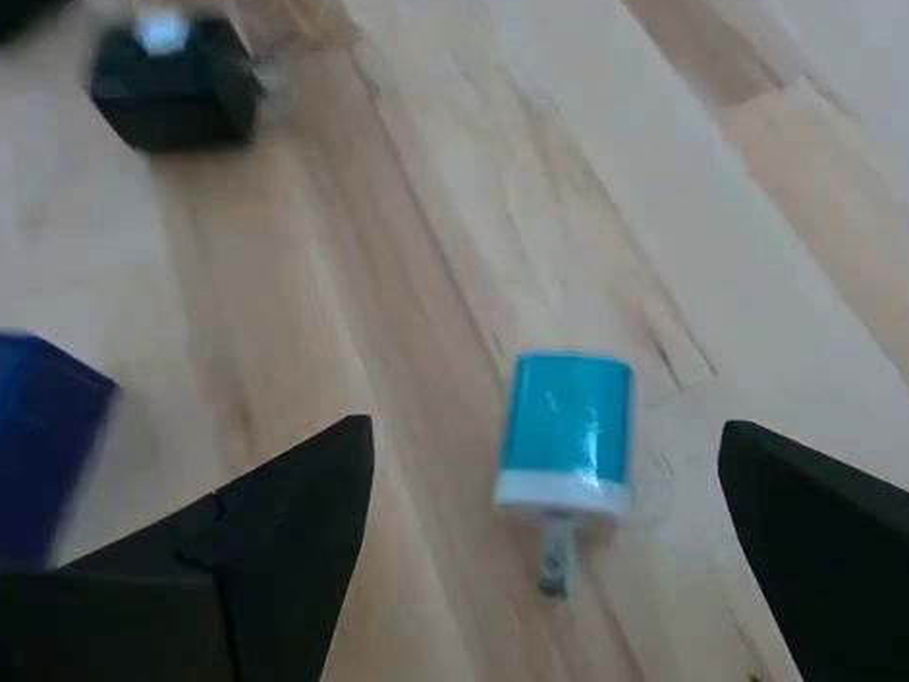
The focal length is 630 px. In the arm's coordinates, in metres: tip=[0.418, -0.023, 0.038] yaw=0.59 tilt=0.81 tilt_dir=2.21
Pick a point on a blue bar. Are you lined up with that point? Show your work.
Blue bar: at (16, 451)
Going straight down, the gripper lands at: (548, 476)
Gap right in the picture ≈ -0.121 m
Gap up in the picture ≈ 0.008 m
Picture right, in the arm's axes = (cos(yaw), sin(yaw)) = (cos(0.59), sin(0.59)) = (0.831, 0.556)
Picture up, in the arm's axes = (-sin(yaw), cos(yaw)) = (-0.556, 0.831)
Move = gap right × picture right + gap up × picture up = -0.121 × (0.831, 0.556) + 0.008 × (-0.556, 0.831) = (-0.105, -0.061) m
Goal = tip + move = (0.418, -0.023) + (-0.105, -0.061) = (0.313, -0.084) m
Distance to move = √((-0.105)² + (-0.061)²) = 0.121 m
Lined up (within 0.02 m)? 0.121 ≥ 0.02, so no
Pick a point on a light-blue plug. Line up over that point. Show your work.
Light-blue plug: at (572, 416)
Going straight down, the gripper lands at: (548, 476)
Gap right in the picture ≈ 0.005 m
Gap up in the picture ≈ 0.013 m
Picture right, in the arm's axes = (cos(yaw), sin(yaw)) = (cos(0.59), sin(0.59)) = (0.831, 0.556)
Picture up, in the arm's axes = (-sin(yaw), cos(yaw)) = (-0.556, 0.831)
Move = gap right × picture right + gap up × picture up = 0.005 × (0.831, 0.556) + 0.013 × (-0.556, 0.831) = (-0.003, 0.014) m
Goal = tip + move = (0.418, -0.023) + (-0.003, 0.014) = (0.415, -0.009) m
Distance to move = √((-0.003)² + 0.014²) = 0.014 m
Already lined up (within 0.02 m)? 0.014 < 0.02, so yes
